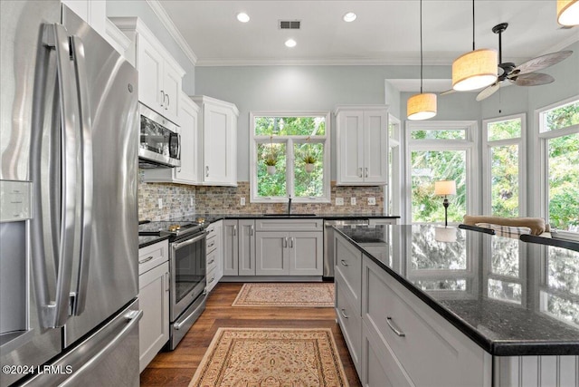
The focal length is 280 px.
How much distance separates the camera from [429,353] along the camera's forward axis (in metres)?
0.82

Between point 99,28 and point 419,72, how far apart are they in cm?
443

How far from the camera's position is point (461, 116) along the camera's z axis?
202 inches

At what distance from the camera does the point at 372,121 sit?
4.12 meters

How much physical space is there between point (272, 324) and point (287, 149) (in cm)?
272

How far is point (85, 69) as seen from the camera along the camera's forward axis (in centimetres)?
87

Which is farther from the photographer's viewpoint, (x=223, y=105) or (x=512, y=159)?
(x=512, y=159)

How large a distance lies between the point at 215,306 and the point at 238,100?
9.98 feet

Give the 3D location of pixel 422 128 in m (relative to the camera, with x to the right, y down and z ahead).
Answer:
(2.42, -1.19, 5.13)

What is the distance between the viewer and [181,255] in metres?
2.26

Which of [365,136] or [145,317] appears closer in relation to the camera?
[145,317]

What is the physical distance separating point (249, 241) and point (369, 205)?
1.97 metres

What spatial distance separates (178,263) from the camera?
2.22 m

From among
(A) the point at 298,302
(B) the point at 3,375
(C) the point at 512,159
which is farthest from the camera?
(C) the point at 512,159

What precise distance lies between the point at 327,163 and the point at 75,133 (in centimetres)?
386

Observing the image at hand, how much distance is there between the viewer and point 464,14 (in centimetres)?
332

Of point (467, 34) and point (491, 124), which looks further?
point (491, 124)

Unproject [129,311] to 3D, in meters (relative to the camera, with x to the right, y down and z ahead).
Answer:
(-0.72, 0.53, 1.27)

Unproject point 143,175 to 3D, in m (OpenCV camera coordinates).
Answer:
(-1.46, -0.18, 2.81)

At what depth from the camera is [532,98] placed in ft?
14.8

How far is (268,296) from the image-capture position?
130 inches

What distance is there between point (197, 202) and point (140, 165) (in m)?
1.82

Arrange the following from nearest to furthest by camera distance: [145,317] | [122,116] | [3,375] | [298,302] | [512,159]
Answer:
[3,375], [122,116], [145,317], [298,302], [512,159]
